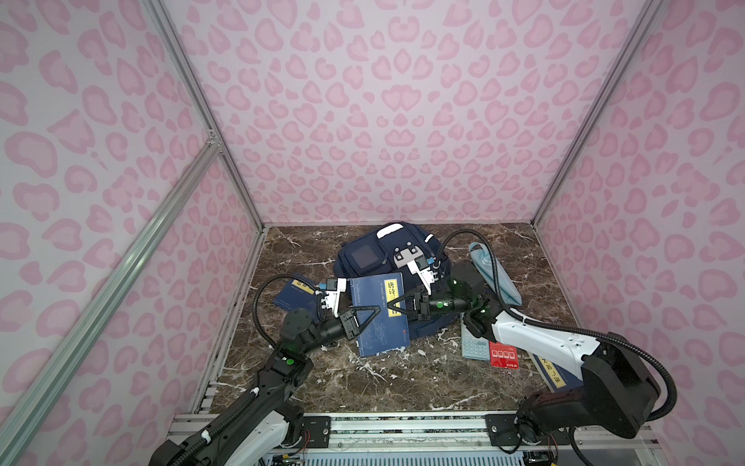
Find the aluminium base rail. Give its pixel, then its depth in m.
(467, 430), 0.763 m
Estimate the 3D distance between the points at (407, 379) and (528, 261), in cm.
64.2
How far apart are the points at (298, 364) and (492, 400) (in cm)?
54.6
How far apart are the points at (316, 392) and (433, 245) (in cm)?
63.0
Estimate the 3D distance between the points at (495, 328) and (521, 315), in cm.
5.7
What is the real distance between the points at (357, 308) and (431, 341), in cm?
33.3
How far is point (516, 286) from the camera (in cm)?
101.8
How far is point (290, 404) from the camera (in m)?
0.680
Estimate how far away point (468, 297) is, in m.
0.639
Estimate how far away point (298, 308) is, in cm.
60.6
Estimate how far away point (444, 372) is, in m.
0.846
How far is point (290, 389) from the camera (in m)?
0.577
